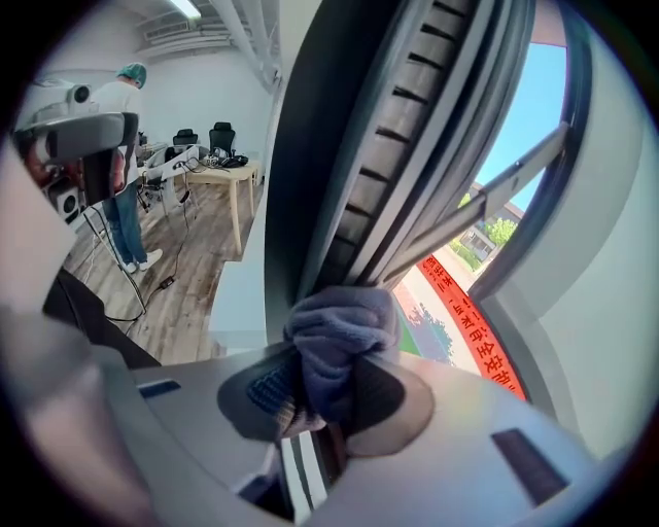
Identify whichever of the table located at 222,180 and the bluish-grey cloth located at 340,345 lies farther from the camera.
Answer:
table
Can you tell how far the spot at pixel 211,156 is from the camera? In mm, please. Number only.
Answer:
1024
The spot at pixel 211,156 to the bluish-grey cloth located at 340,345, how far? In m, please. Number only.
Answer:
1.750
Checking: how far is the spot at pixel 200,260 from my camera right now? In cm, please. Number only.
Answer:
130.5
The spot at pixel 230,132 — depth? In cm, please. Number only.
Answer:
229.4
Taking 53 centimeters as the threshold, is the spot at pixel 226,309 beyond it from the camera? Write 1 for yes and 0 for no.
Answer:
1
